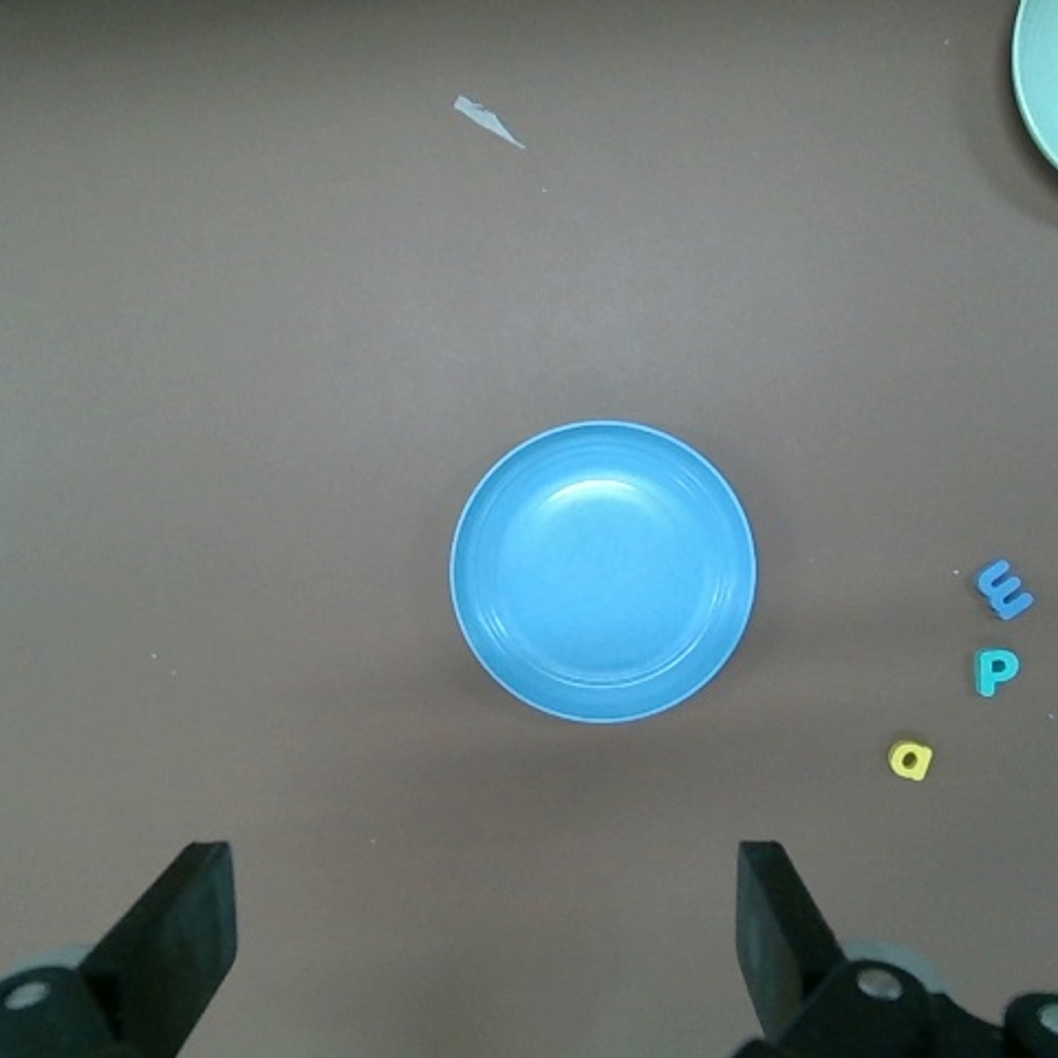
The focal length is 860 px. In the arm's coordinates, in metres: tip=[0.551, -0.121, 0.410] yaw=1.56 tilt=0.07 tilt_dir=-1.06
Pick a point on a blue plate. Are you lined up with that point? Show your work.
Blue plate: at (602, 545)
Going straight down, the gripper lands at: (564, 556)
Offset right in the picture ≈ 0.026 m
Offset up in the picture ≈ 0.006 m
Picture right, in the arm's axes = (cos(yaw), sin(yaw)) = (cos(1.56), sin(1.56)) = (0.011, 1.000)
Picture up, in the arm's axes = (-sin(yaw), cos(yaw)) = (-1.000, 0.011)
Move = offset right · picture right + offset up · picture up = 0.026 · (0.011, 1.000) + 0.006 · (-1.000, 0.011) = (-0.006, 0.026) m
Goal = tip + move = (0.551, -0.121) + (-0.006, 0.026) = (0.545, -0.095) m
Length of the move = √((-0.006)² + 0.026²) = 0.027 m
Lined up (within 0.02 m)? 0.027 ≥ 0.02, so no
